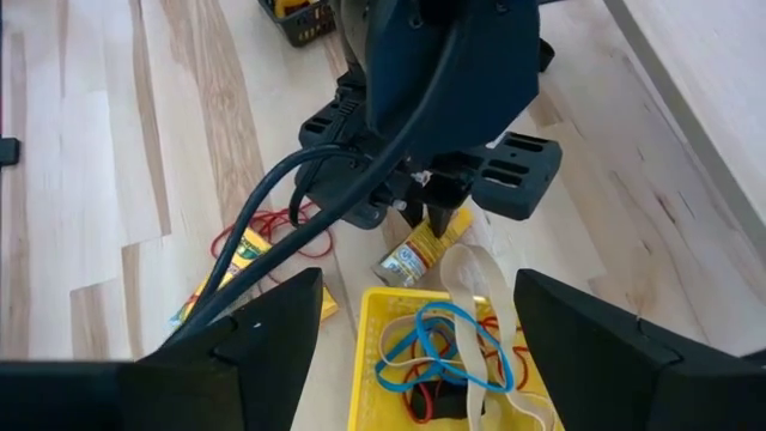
**Question:** Which side of the yellow pack at 251,244 would you tap to send it toward the middle of the picture, right or left?
(1) right (2) left
**Answer:** (2)

**Question:** If the gripper is at the image centre, which way, right or left, must it move in the image to reach the yellow pack at 251,244?
(1) right (2) left
**Answer:** (2)

